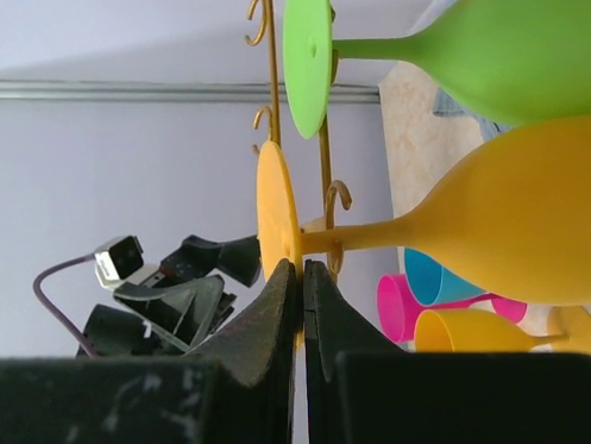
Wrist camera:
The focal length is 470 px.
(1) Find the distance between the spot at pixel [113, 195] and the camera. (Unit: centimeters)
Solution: 91.6 centimeters
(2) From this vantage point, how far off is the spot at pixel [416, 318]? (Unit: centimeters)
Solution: 52.4 centimeters
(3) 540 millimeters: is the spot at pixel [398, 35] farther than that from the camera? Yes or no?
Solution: yes
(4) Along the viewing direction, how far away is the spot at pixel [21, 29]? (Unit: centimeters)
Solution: 73.1 centimeters
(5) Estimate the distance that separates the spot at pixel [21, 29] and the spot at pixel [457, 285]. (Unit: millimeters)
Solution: 746 millimeters
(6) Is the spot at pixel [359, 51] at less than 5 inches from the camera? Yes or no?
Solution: no
